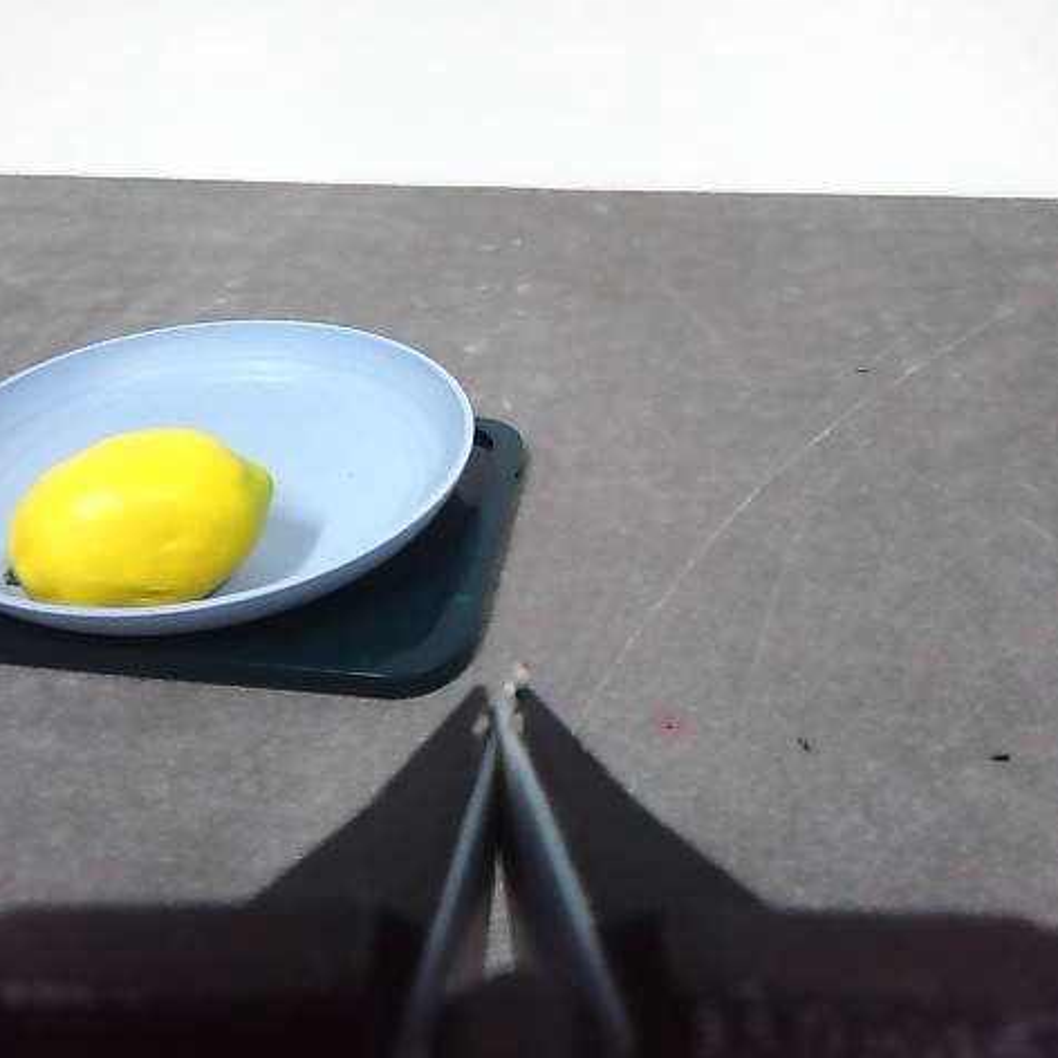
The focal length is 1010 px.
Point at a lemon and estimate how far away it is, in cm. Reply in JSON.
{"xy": [151, 514], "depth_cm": 29.5}
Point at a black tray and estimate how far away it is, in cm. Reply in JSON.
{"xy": [395, 633], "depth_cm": 31.7}
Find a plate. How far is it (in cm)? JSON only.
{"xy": [359, 429], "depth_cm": 40.6}
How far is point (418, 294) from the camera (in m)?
0.56
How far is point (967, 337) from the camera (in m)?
0.50
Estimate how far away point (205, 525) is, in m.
0.30
